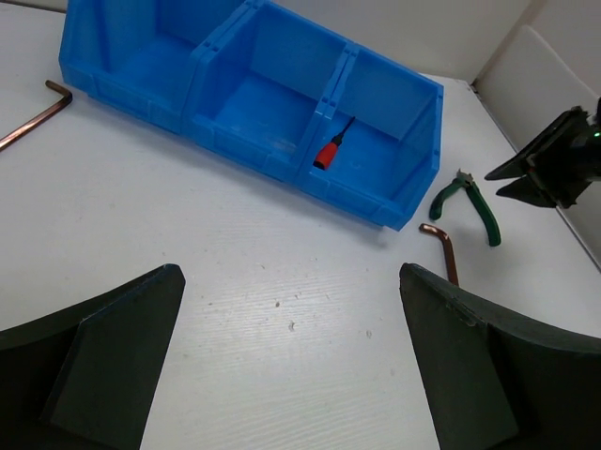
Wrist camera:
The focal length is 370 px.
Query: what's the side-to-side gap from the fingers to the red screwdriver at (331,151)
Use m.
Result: Something like 0.047 m right.
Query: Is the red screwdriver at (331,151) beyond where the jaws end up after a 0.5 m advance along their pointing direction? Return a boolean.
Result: false
